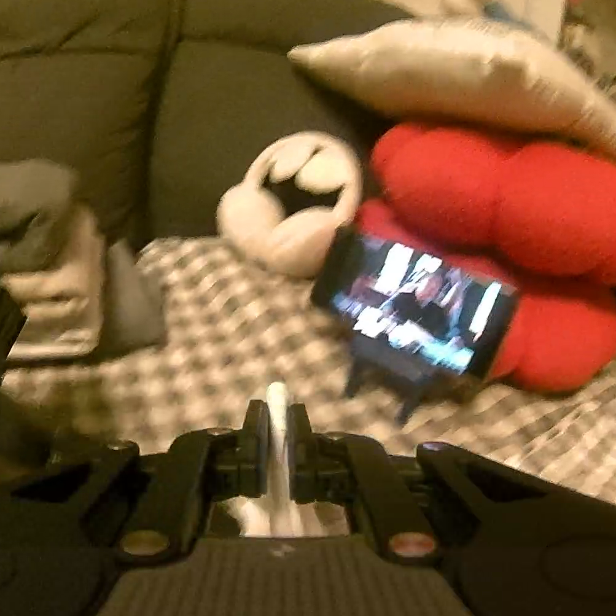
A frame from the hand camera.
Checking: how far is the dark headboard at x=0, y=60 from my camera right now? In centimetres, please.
Estimated at 44.1 cm.

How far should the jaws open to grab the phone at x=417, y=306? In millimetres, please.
80 mm

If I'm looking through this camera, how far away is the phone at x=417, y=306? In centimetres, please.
Maybe 34.4 cm.

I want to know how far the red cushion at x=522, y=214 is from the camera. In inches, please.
About 13.5 in from the camera.

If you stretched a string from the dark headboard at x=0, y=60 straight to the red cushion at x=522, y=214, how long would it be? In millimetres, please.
That's roughly 612 mm.

